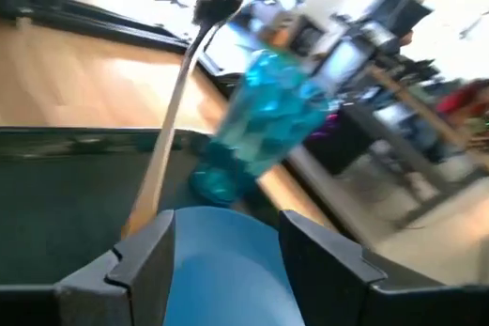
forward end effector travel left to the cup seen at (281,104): 17.2 cm.
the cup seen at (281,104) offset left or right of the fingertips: Right 5.8 cm.
